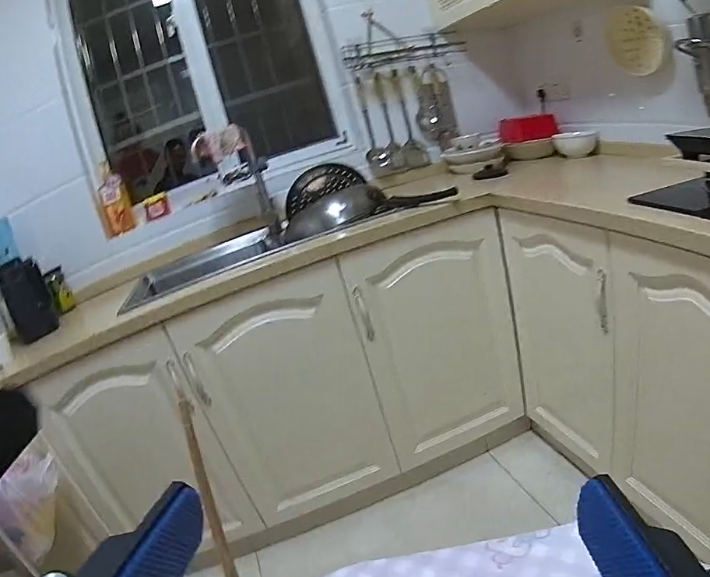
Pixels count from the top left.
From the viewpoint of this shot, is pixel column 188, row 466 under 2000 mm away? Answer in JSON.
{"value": true}
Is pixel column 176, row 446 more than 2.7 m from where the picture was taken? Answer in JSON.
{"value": false}
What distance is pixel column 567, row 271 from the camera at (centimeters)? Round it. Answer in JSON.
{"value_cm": 99}
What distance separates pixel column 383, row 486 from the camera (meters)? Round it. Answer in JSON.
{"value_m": 1.32}
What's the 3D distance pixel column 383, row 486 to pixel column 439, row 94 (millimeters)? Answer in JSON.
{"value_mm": 1357}
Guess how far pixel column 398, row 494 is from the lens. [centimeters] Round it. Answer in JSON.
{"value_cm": 134}
